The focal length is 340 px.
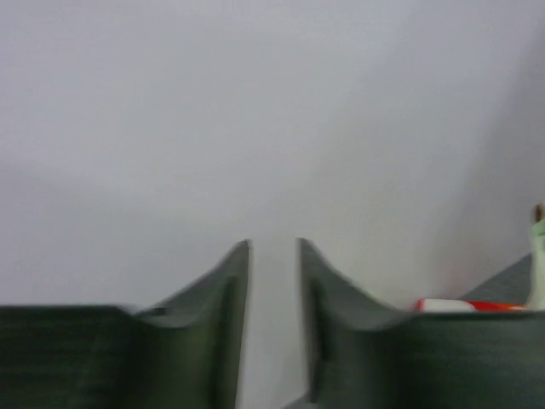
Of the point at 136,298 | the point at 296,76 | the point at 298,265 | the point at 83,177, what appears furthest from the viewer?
the point at 298,265

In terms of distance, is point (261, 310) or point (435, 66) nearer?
point (435, 66)

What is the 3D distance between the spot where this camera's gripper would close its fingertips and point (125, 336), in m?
0.11

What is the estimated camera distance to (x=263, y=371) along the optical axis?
0.56m

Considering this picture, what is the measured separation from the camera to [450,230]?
58.1cm

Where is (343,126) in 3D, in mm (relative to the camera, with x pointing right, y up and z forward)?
(84, 100, 423)

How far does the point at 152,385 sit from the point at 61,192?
0.36 metres

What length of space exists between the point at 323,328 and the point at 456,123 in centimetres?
47.9

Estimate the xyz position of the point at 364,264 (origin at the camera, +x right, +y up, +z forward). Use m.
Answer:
(0.141, -0.094, 0.537)

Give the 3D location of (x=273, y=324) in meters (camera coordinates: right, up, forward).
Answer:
(-0.006, -0.184, 0.520)

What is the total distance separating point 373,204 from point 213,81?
27.9cm

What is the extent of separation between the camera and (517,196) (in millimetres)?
610

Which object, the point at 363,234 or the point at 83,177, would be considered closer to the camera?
the point at 83,177

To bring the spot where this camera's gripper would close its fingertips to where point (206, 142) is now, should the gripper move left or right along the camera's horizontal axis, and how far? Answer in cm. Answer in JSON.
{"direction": "left", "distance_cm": 7.8}

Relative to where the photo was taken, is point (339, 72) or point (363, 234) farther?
point (363, 234)

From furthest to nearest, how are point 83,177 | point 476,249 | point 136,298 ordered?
point 476,249, point 136,298, point 83,177

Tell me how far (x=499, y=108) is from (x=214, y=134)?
431mm

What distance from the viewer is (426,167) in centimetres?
49.6

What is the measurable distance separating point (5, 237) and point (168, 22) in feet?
0.90

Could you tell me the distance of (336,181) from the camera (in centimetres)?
44.9

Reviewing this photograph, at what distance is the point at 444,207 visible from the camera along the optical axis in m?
0.55

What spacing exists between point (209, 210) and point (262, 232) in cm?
8.0

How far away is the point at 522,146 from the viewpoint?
555 mm

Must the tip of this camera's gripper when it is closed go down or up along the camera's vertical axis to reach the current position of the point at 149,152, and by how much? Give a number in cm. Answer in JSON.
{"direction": "up", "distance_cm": 7.6}

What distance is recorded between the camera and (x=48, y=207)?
1.113 ft

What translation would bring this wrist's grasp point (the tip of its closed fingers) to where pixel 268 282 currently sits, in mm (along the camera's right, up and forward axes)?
(-11, -91, 330)

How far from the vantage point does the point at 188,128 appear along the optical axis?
0.36 metres
